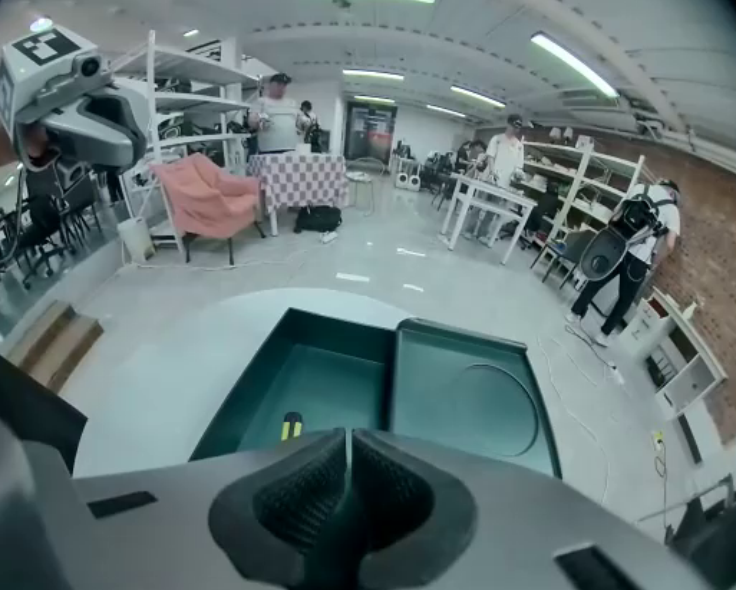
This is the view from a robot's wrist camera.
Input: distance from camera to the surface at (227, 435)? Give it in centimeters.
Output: 14 cm
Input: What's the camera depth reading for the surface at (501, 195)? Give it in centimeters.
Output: 213 cm
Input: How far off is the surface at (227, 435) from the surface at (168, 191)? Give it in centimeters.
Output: 211 cm
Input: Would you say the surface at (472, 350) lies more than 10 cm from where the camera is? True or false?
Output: true
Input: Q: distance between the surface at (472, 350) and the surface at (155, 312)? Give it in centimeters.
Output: 185 cm
